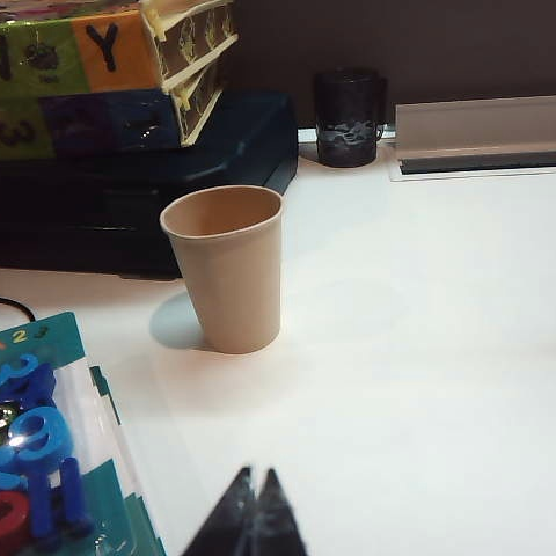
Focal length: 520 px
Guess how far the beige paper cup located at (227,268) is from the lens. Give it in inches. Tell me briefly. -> The distance between the lens and the beige paper cup located at (227,268) is 12.1 in.
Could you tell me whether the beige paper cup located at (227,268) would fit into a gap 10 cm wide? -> Yes
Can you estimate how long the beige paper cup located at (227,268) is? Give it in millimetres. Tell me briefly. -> The actual length of the beige paper cup located at (227,268) is close to 109 mm.
